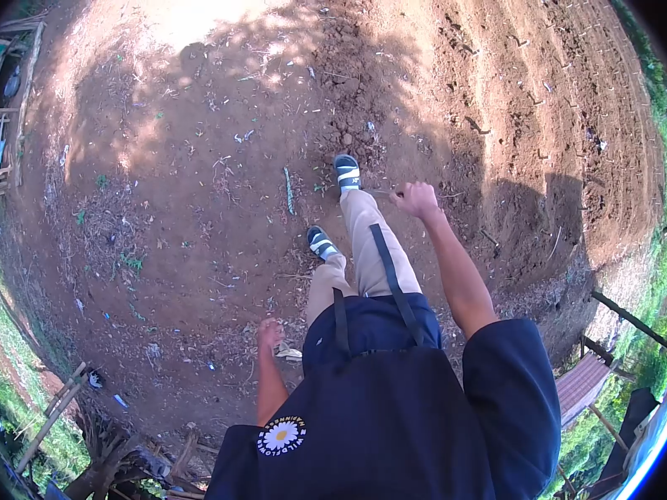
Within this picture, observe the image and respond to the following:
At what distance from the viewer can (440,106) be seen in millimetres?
1228

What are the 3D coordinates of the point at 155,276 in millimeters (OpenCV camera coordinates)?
(-1100, 163, 1296)

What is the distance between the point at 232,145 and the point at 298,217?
539 mm

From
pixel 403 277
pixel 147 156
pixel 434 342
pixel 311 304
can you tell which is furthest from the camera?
pixel 147 156

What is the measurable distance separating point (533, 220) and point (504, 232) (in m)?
0.252

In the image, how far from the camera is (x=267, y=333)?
26.48 inches

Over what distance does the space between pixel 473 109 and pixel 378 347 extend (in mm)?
1405

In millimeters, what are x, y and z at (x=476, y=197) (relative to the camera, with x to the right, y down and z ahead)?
(795, -288, 1241)

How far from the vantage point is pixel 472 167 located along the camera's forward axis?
124.3 centimetres

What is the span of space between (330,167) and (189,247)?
90.6 cm

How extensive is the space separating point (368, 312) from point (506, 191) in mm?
1456

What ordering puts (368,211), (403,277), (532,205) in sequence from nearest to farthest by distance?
(403,277) < (368,211) < (532,205)

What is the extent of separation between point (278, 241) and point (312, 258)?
214 millimetres

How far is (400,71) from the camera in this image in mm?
1143

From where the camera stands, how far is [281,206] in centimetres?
134.8

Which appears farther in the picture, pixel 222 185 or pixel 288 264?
pixel 288 264

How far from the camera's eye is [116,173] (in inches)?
43.75

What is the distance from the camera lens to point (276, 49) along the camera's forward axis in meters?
1.090

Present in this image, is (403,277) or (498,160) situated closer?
(403,277)

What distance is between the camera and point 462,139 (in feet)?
4.008

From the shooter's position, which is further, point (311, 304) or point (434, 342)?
point (311, 304)

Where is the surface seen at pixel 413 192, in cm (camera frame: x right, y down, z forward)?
(18.4, -13.2, 55.7)

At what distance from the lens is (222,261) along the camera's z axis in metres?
1.373
